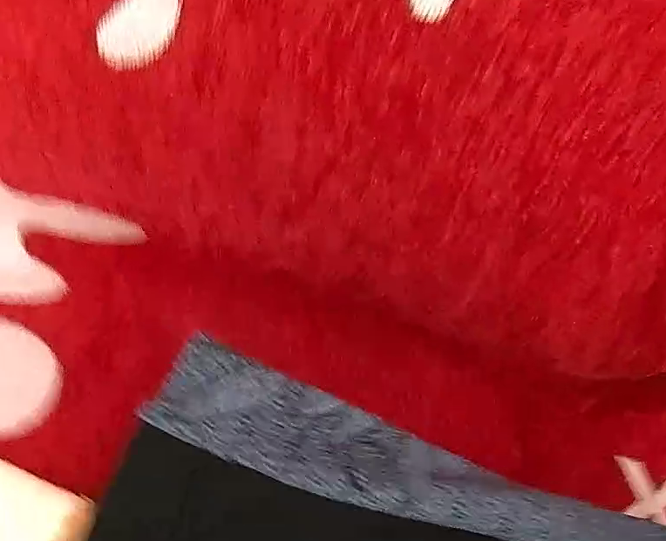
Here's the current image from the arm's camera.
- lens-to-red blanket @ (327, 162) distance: 19.9 centimetres
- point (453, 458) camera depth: 25.0 centimetres
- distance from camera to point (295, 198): 21.5 centimetres
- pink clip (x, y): no pink clip in view
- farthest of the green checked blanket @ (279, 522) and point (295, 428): not found
